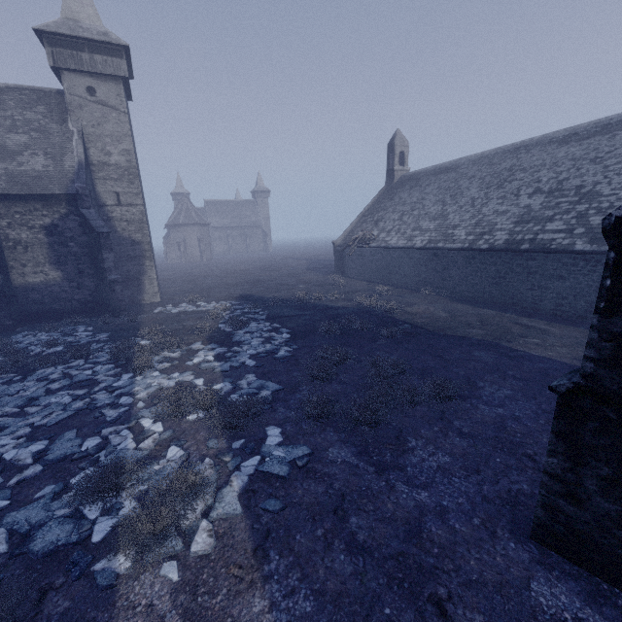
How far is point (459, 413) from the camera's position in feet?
22.9

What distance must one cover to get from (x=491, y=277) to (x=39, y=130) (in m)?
26.1

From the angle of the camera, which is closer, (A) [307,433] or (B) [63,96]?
(A) [307,433]

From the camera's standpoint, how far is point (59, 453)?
6.25 m

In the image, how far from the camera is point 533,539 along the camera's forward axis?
4109mm

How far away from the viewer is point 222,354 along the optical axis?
37.3ft

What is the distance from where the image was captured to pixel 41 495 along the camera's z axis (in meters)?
5.27

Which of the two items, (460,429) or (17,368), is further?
(17,368)

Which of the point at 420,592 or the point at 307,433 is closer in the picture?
the point at 420,592

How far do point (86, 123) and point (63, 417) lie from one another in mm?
19018

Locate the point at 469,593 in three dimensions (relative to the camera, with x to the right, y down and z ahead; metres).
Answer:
(1.82, 3.24, 3.57)

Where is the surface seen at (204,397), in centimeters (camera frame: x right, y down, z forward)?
(-270, 220, 788)

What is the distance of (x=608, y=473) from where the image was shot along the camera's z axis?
11.1ft

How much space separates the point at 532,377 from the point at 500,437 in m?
3.29

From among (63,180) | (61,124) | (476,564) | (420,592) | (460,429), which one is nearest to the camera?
(420,592)

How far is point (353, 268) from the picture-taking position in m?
28.4

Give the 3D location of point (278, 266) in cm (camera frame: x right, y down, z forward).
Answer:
(-440, -598, 4203)

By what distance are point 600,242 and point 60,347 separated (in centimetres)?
2199

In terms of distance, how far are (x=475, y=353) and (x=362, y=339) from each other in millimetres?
3912

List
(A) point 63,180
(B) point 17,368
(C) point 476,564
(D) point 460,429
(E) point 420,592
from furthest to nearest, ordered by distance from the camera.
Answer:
(A) point 63,180 → (B) point 17,368 → (D) point 460,429 → (C) point 476,564 → (E) point 420,592

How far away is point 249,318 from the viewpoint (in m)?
15.0

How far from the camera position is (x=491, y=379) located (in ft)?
27.7

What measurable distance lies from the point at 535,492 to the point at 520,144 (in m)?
22.5
